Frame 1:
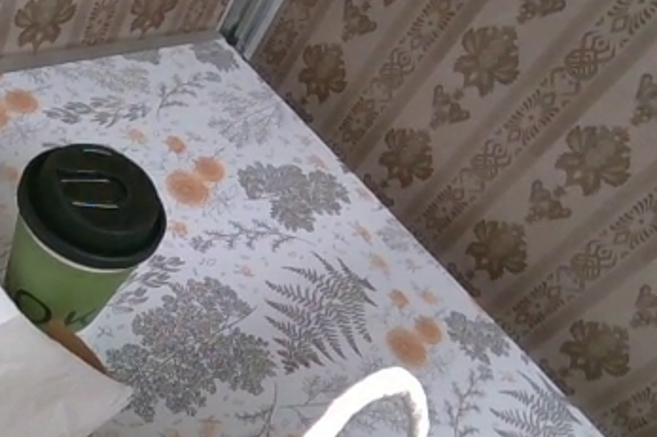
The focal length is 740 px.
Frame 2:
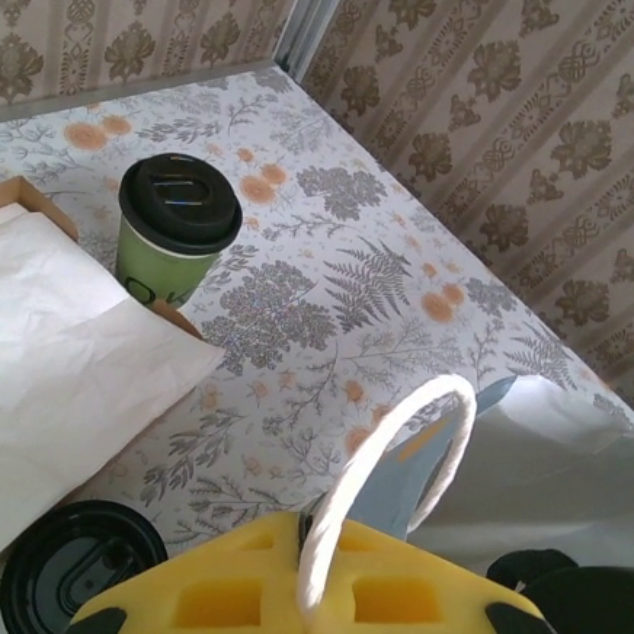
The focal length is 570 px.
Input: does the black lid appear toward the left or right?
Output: left
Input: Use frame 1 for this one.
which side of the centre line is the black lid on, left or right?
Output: left
